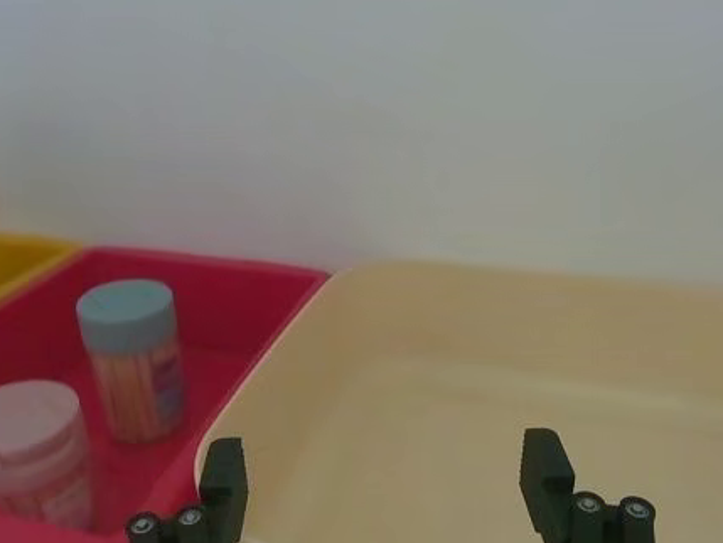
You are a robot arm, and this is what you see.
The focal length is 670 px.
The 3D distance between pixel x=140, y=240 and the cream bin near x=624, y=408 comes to 33.2cm.
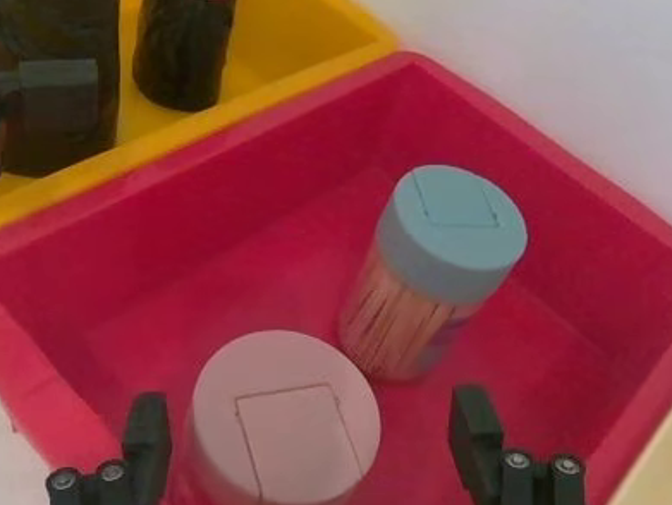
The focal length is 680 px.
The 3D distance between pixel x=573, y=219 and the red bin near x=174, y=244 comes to 16.9cm.
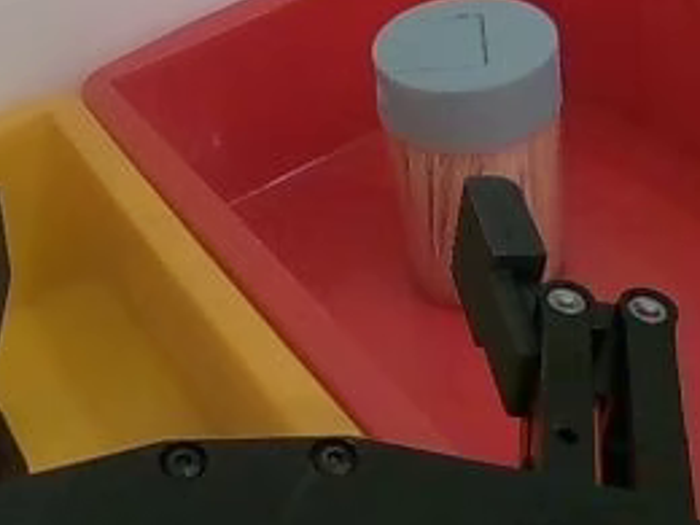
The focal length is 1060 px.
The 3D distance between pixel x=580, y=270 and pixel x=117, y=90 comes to 16.0cm.
